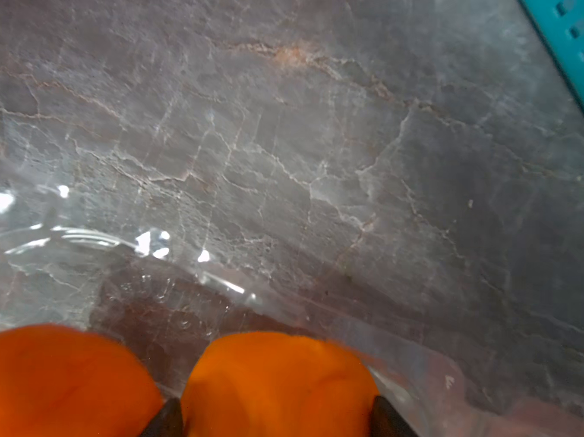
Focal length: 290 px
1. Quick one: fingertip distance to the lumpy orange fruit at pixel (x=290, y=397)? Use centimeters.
2.0
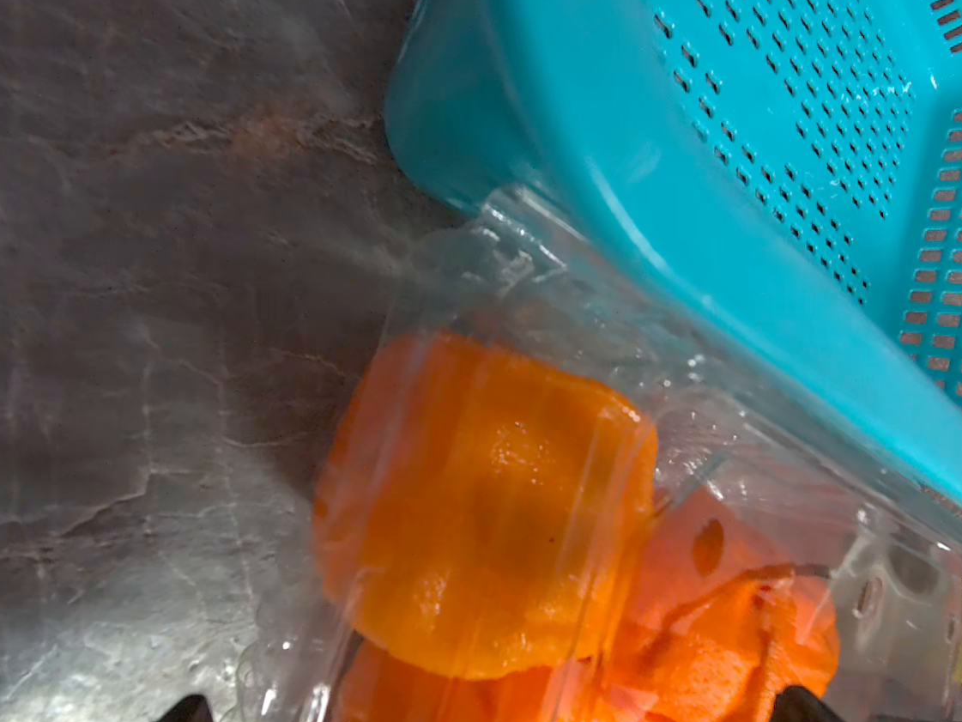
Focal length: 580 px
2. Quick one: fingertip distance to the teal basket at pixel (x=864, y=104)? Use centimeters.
30.9
